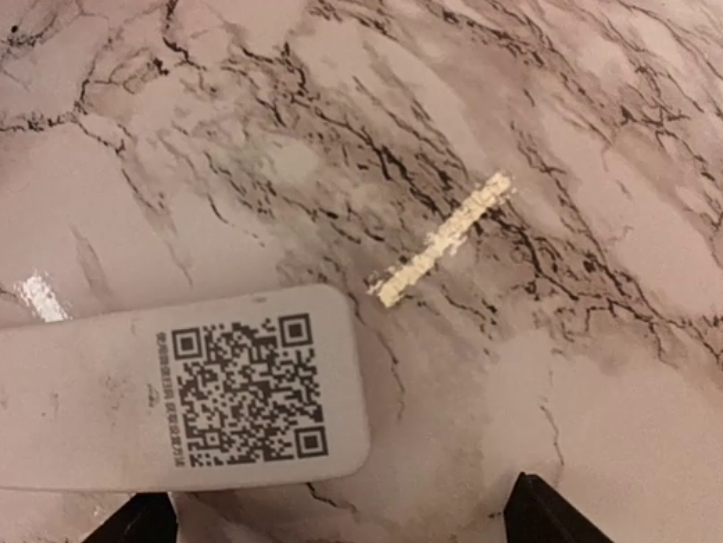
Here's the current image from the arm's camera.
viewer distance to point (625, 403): 10.3 cm
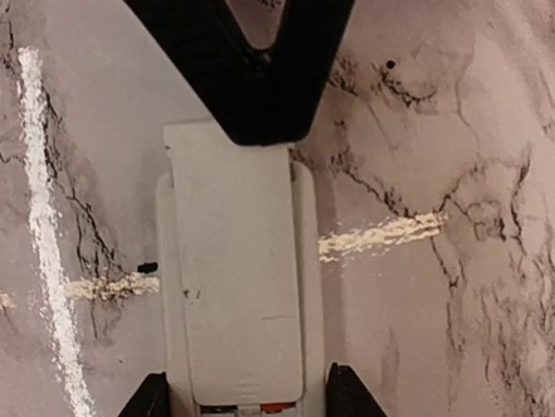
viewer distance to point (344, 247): 11.7 cm
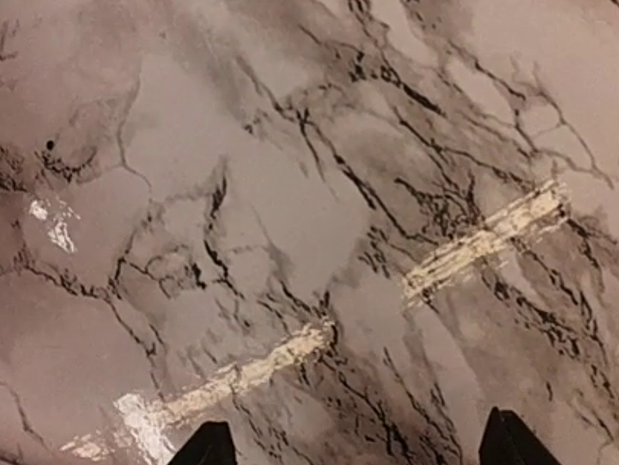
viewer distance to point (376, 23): 13.8 cm
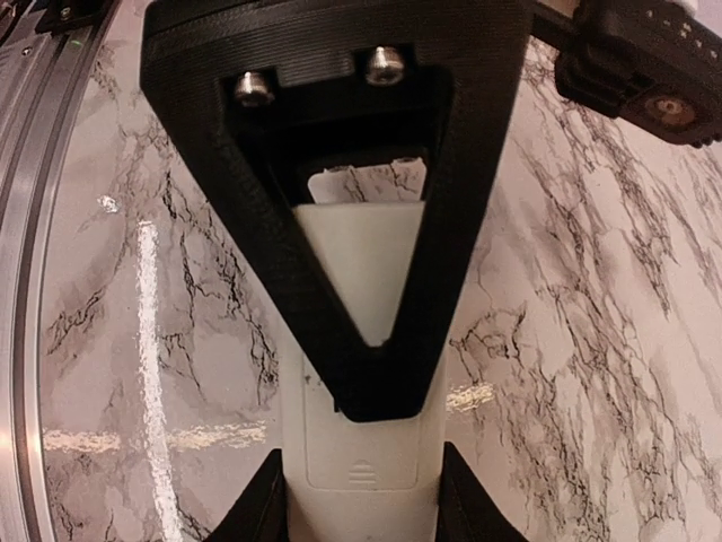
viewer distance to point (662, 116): 8.2 cm
